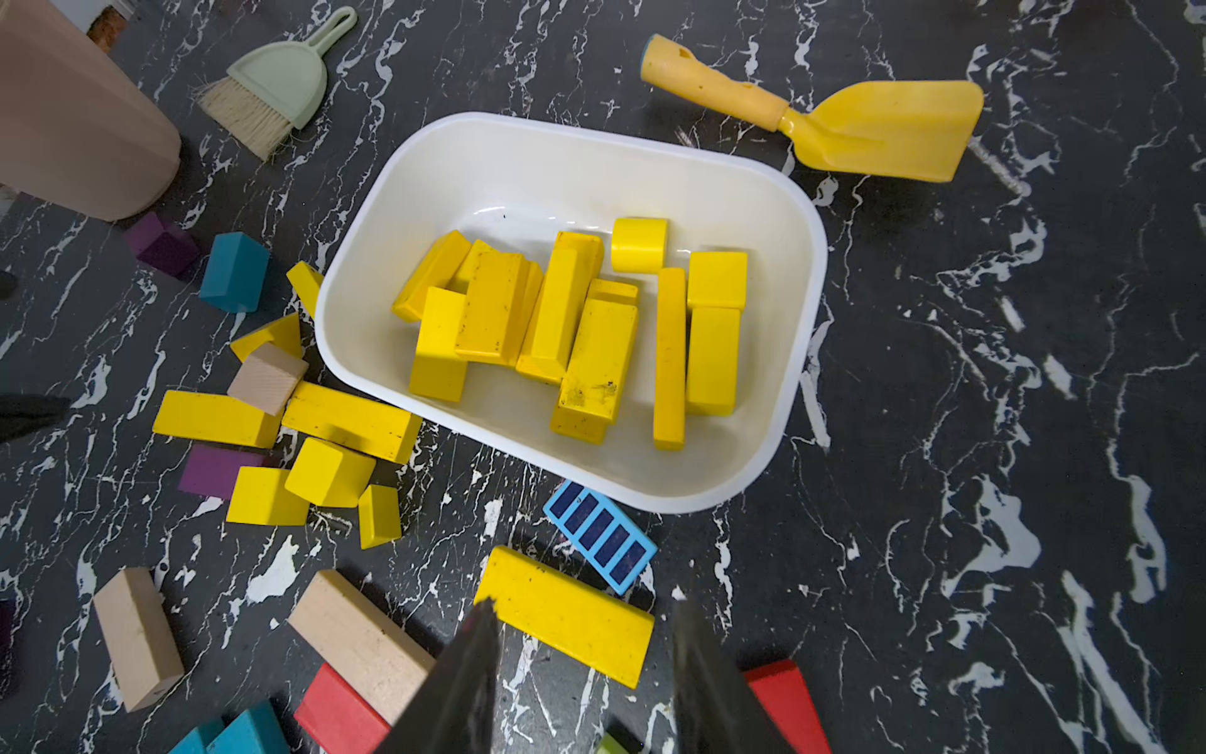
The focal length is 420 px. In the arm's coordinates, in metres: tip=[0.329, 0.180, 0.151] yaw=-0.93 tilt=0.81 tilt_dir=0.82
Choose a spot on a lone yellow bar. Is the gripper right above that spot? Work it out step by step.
Lone yellow bar: pixel (574, 628)
Spot straight below the gripper: (633, 577)
Offset right in the picture ≈ -0.030 m
Offset up in the picture ≈ -0.021 m
Picture right, in the arm's axes = (cos(yaw), sin(yaw)) = (cos(-0.93), sin(-0.93)) = (0.598, -0.802)
Picture up, in the arm's axes = (-sin(yaw), cos(yaw)) = (0.802, 0.598)
Move = offset right × picture right + offset up × picture up = -0.030 × (0.598, -0.802) + (-0.021) × (0.802, 0.598) = (-0.035, 0.012) m
Goal = tip + move = (0.329, 0.180) + (-0.035, 0.012) = (0.294, 0.192) m
Length of the move = √((-0.035)² + 0.012²) = 0.037 m
Lined up (within 0.02 m)? 0.037 ≥ 0.02, so no
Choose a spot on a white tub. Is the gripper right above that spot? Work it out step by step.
White tub: pixel (497, 149)
Spot straight below the gripper: (633, 577)
Offset right in the picture ≈ -0.072 m
Offset up in the picture ≈ 0.225 m
Picture right, in the arm's axes = (cos(yaw), sin(yaw)) = (cos(-0.93), sin(-0.93)) = (0.598, -0.802)
Picture up, in the arm's axes = (-sin(yaw), cos(yaw)) = (0.802, 0.598)
Move = offset right × picture right + offset up × picture up = -0.072 × (0.598, -0.802) + 0.225 × (0.802, 0.598) = (0.137, 0.192) m
Goal = tip + move = (0.329, 0.180) + (0.137, 0.192) = (0.466, 0.372) m
Length of the move = √(0.137² + 0.192²) = 0.236 m
Lined up (within 0.02 m)? 0.236 ≥ 0.02, so no
